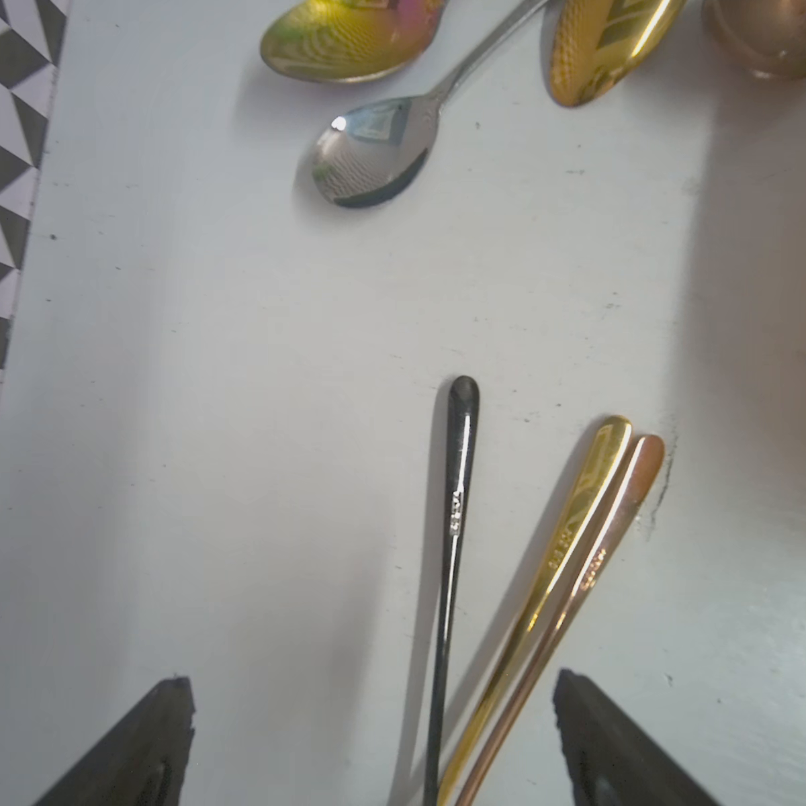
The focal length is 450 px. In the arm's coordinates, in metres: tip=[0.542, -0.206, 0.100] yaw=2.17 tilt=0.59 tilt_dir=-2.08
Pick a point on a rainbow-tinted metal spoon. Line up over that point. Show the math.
Rainbow-tinted metal spoon: at (335, 40)
Where the gripper would land: (407, 577)
Error right in the picture ≈ -0.025 m
Error up in the picture ≈ 0.203 m
Picture right, in the arm's axes = (cos(yaw), sin(yaw)) = (cos(2.17), sin(2.17)) = (-0.564, 0.826)
Picture up, in the arm's axes = (-sin(yaw), cos(yaw)) = (-0.826, -0.564)
Move = error right * picture right + error up * picture up = -0.025 * (-0.564, 0.826) + 0.203 * (-0.826, -0.564) = (-0.154, -0.135) m
Goal = tip + move = (0.542, -0.206) + (-0.154, -0.135) = (0.388, -0.341) m
Length of the move = sqrt((-0.154)^2 + (-0.135)^2) = 0.205 m
Already lined up (within 0.02 m)? 0.205 >= 0.02, so no
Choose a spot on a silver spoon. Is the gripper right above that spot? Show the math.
Silver spoon: at (371, 149)
Where the gripper would land: (407, 577)
Error right in the picture ≈ -0.011 m
Error up in the picture ≈ 0.161 m
Picture right, in the arm's axes = (cos(yaw), sin(yaw)) = (cos(2.17), sin(2.17)) = (-0.564, 0.826)
Picture up, in the arm's axes = (-sin(yaw), cos(yaw)) = (-0.826, -0.564)
Move = error right * picture right + error up * picture up = -0.011 * (-0.564, 0.826) + 0.161 * (-0.826, -0.564) = (-0.127, -0.100) m
Goal = tip + move = (0.542, -0.206) + (-0.127, -0.100) = (0.415, -0.306) m
Length of the move = sqrt((-0.127)^2 + (-0.100)^2) = 0.162 m
Lined up (within 0.02 m)? 0.162 >= 0.02, so no
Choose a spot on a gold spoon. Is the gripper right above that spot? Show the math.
Gold spoon: at (608, 31)
Where the gripper would land: (407, 577)
Error right in the picture ≈ 0.073 m
Error up in the picture ≈ 0.181 m
Picture right, in the arm's axes = (cos(yaw), sin(yaw)) = (cos(2.17), sin(2.17)) = (-0.564, 0.826)
Picture up, in the arm's axes = (-sin(yaw), cos(yaw)) = (-0.826, -0.564)
Move = error right * picture right + error up * picture up = 0.073 * (-0.564, 0.826) + 0.181 * (-0.826, -0.564) = (-0.191, -0.042) m
Goal = tip + move = (0.542, -0.206) + (-0.191, -0.042) = (0.351, -0.248) m
Length of the move = sqrt((-0.191)^2 + (-0.042)^2) = 0.196 m
Lined up (within 0.02 m)? 0.196 >= 0.02, so no
